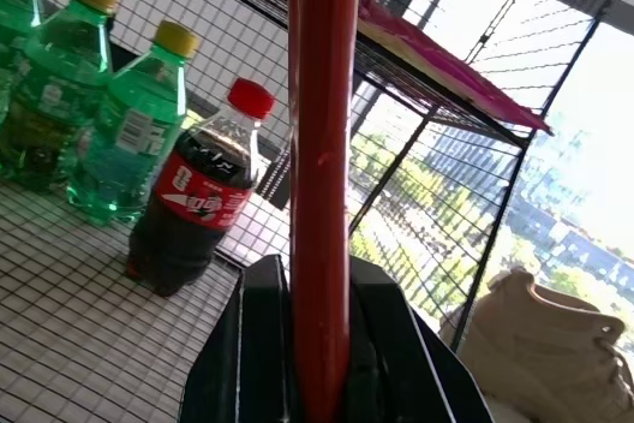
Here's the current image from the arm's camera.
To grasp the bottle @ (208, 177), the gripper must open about 2.3 inches.
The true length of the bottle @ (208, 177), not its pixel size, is 6.0 inches.
